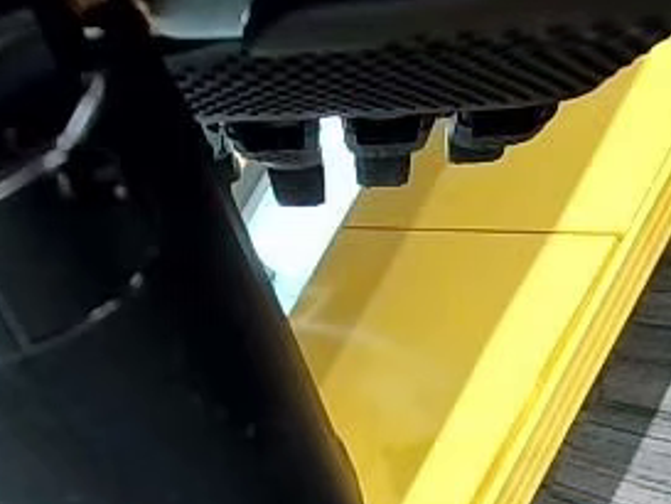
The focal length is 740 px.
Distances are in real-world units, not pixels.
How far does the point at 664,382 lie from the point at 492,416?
0.926 feet

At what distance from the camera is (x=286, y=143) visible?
11.6 centimetres

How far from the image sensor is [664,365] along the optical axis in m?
0.819

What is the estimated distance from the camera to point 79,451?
66 millimetres

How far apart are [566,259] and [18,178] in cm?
67.2

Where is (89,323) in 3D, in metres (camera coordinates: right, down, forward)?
(-0.021, 0.006, 0.063)

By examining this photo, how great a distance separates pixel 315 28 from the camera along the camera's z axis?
0.213 ft

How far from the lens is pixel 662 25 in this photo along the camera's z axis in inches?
2.68

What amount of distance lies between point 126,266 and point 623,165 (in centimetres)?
71.8

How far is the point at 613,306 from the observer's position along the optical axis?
65.4 cm

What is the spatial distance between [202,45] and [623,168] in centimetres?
70.5

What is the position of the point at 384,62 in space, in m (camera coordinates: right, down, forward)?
(0.004, -0.017, 0.073)

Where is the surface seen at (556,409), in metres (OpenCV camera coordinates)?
(0.188, 0.132, 0.621)

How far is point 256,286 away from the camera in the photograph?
7.5cm

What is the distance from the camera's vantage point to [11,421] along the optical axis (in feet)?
0.212

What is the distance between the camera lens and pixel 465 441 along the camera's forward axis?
2.064 feet
